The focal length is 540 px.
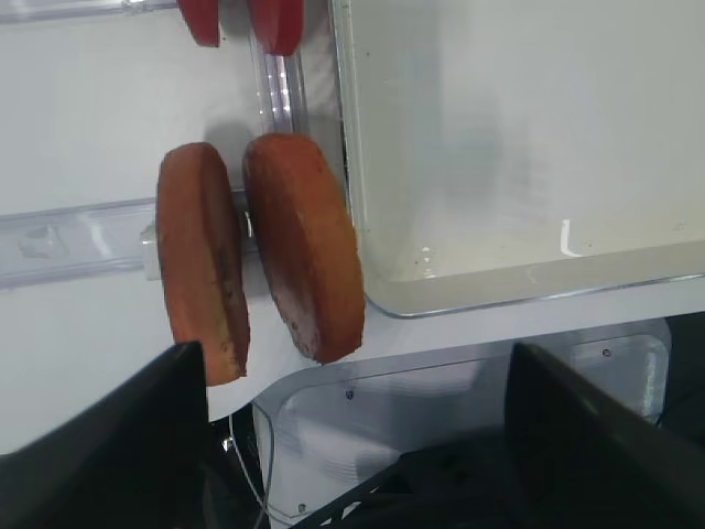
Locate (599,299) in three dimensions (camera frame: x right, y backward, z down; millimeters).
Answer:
(140, -310, 34)

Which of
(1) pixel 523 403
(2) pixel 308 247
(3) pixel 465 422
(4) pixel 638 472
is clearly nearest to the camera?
(4) pixel 638 472

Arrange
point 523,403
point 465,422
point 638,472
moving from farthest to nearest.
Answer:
point 465,422 > point 523,403 > point 638,472

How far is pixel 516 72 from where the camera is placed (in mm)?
264

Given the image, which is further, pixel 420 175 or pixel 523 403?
pixel 420 175

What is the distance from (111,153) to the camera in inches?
9.87

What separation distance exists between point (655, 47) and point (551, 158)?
7.1 centimetres

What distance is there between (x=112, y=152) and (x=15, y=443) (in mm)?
168

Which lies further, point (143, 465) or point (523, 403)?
point (523, 403)

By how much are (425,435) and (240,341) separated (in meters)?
0.430

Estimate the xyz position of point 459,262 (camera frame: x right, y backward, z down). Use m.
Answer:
(0.057, -0.292, 0.013)

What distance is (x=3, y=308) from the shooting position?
0.871ft

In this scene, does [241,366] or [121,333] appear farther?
[121,333]

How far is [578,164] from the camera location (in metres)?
0.282

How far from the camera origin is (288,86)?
0.252 meters

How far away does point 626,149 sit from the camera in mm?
283

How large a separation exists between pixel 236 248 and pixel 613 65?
0.202 metres

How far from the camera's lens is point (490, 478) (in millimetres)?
468

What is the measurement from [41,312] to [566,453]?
0.259m

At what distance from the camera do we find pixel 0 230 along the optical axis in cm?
25.4

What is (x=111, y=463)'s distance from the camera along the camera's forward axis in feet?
0.256

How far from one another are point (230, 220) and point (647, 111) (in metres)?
0.215

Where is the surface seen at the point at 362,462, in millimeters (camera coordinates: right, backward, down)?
(10, -585, 240)
